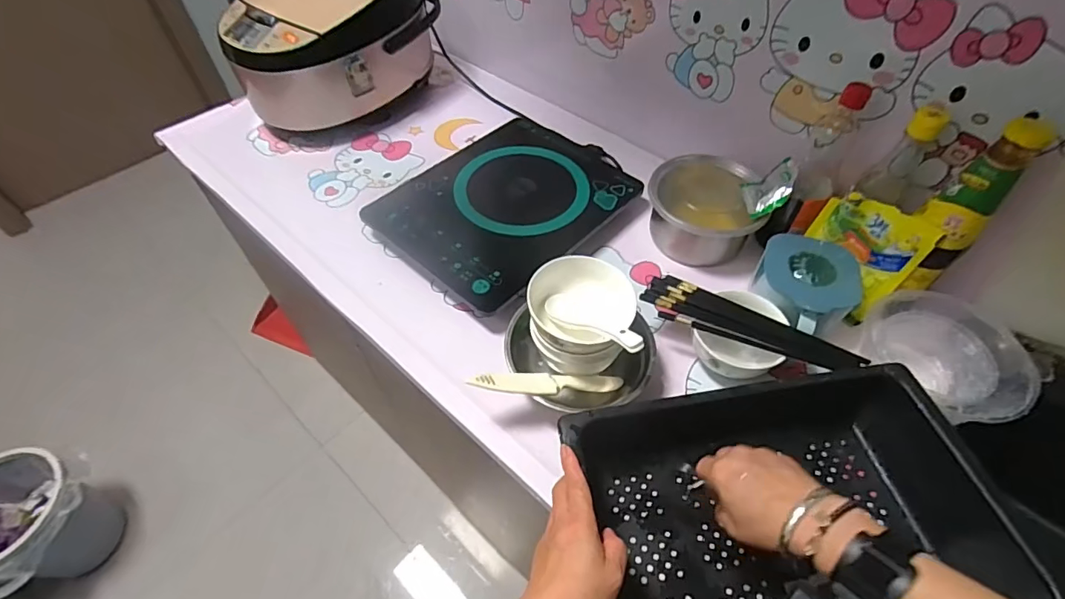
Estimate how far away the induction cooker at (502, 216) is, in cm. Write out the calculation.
Edges: (429, 279), (599, 146)
True size across the view: about 33.1 cm
Size in the image = sqrt((599 - 429)^2 + (279 - 146)^2) = 216 px
Focal length: about 490 px
Depth = focal length * true size / size in the image = 490 * 33.1 / 216 = 75.1 cm
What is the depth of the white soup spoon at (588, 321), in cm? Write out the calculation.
Edges: (545, 301), (643, 339)
True size across the view: about 11.2 cm
Size in the image = sqrt((643 - 545)^2 + (339 - 301)^2) = 105 px
Depth = focal length * true size / size in the image = 490 * 11.2 / 105 = 52.3 cm
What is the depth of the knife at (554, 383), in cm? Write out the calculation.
Edges: (469, 384), (623, 384)
True size across the view: about 17.0 cm
Size in the image = 623 - 469 = 154 px
Depth = focal length * true size / size in the image = 490 * 17.0 / 154 = 54.1 cm
